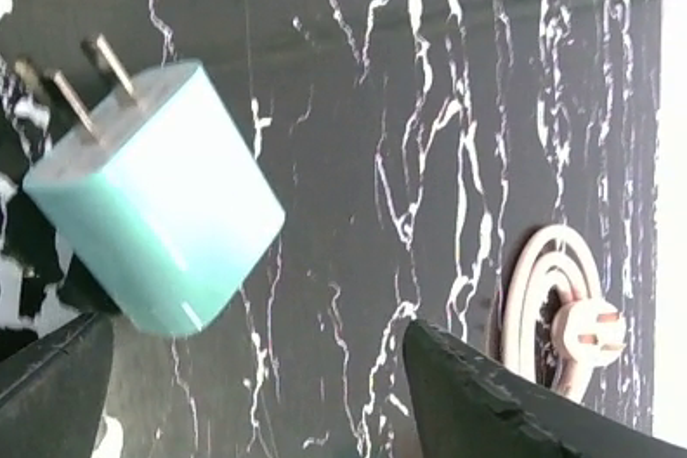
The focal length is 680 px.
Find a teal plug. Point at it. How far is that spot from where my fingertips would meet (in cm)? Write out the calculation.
Where the fingertips would meet: at (252, 337), depth ≈ 14.9 cm
Teal plug: at (157, 191), depth ≈ 12.8 cm
Forward = object depth − fingertip depth = 12.8 − 14.9 = -2.1 cm
Right of the fingertips ≈ -1.8 cm
Down from the fingertips ≈ -3.0 cm
Total distance = √(forward² + right² + down²) = √((-2.1)² + (-1.8)² + (-3.0)²) = 4.1 cm
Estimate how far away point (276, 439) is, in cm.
20.4
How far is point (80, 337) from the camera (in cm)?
12.9
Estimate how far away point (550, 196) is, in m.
0.372
